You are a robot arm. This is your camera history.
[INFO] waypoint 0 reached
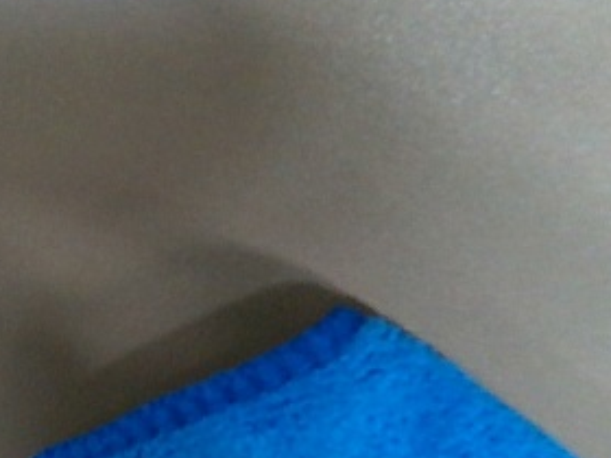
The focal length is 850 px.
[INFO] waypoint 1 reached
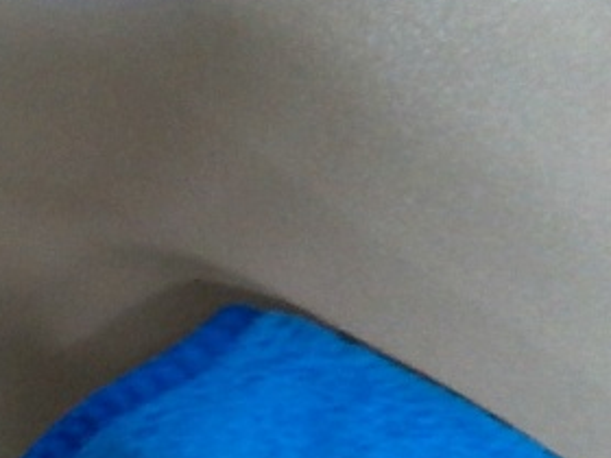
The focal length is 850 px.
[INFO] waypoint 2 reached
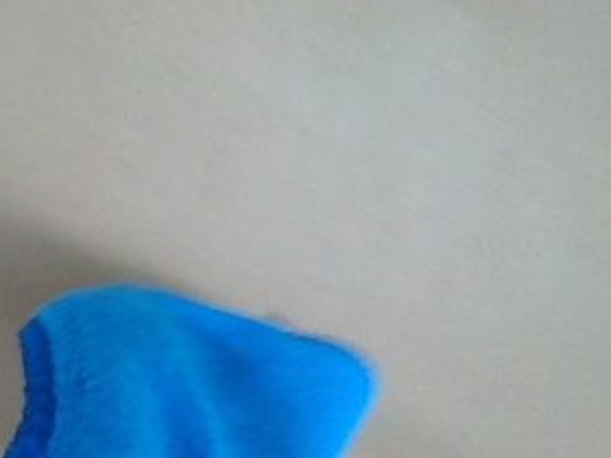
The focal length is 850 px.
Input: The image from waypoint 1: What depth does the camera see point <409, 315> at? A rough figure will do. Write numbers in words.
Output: fourteen centimetres
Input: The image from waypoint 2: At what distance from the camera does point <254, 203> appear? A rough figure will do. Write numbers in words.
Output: forty-five centimetres
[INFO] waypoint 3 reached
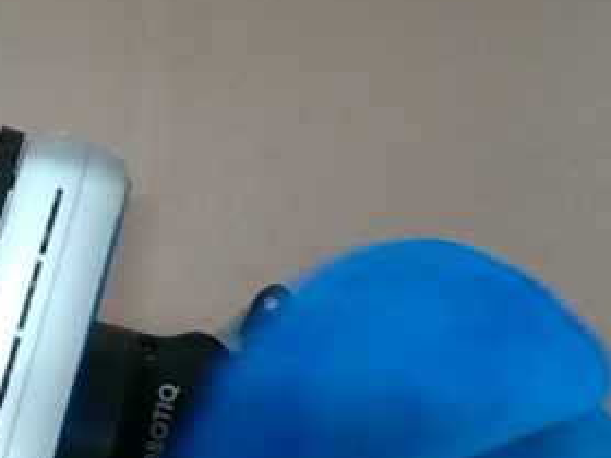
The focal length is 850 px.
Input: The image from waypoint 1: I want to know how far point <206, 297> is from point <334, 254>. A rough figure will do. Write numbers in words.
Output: two centimetres
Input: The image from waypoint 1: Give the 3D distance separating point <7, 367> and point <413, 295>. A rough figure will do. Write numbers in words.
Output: seven centimetres
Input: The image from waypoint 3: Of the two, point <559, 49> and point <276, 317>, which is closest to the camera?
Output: point <276, 317>
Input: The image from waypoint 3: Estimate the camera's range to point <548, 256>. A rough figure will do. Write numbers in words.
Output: fifty centimetres
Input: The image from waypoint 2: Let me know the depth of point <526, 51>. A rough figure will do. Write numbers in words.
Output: forty-seven centimetres
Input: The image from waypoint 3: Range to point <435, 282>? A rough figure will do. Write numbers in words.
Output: seventeen centimetres
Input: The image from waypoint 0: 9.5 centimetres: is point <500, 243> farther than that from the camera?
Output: yes
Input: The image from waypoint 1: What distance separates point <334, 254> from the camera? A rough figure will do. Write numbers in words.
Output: fourteen centimetres
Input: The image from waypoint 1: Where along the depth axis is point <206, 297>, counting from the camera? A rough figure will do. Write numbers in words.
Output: fourteen centimetres
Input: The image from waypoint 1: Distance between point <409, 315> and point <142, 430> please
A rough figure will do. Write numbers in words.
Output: five centimetres
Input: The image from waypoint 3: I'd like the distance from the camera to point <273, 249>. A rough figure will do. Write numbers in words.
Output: fifty-seven centimetres
